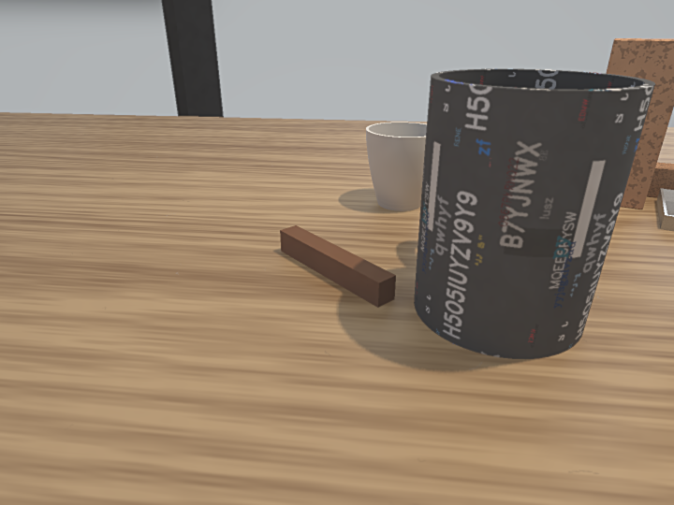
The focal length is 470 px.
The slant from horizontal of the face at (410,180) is 78°.
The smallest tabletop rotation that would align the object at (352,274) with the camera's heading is 40°.
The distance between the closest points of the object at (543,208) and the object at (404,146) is 4.6 cm.
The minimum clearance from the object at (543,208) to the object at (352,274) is 0.9 cm.
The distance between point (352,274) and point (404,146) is 11.7 cm.
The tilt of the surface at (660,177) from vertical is 0°.
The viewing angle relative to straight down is 64°.
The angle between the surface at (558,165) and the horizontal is 90°.
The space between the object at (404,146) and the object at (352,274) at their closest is 8.1 cm.
